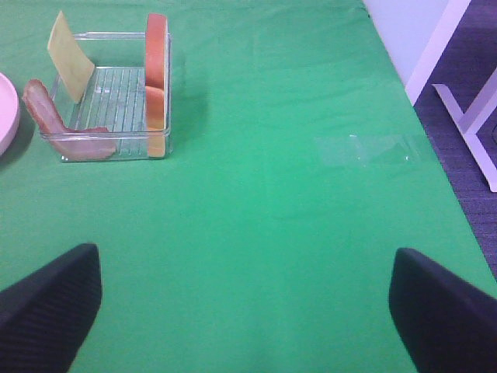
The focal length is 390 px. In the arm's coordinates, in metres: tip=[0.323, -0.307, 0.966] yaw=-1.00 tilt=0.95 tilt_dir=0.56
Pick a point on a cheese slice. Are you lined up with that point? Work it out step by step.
Cheese slice: pixel (68, 57)
Where the gripper would land if it went straight down: (235, 372)
Gap right in the picture ~ -0.204 m
Gap up in the picture ~ 0.336 m
Picture right, in the arm's axes = (cos(yaw), sin(yaw)) = (cos(-1.00), sin(-1.00)) = (0.540, -0.841)
Picture up, in the arm's axes = (-sin(yaw), cos(yaw)) = (0.841, 0.540)
Move = gap right * picture right + gap up * picture up = -0.204 * (0.540, -0.841) + 0.336 * (0.841, 0.540) = (0.172, 0.353) m
Goal = tip + move = (0.323, -0.307) + (0.172, 0.353) = (0.495, 0.046) m
Distance to move = sqrt(0.172**2 + 0.353**2) = 0.393 m
Lined up (within 0.02 m)? 0.393 >= 0.02, so no
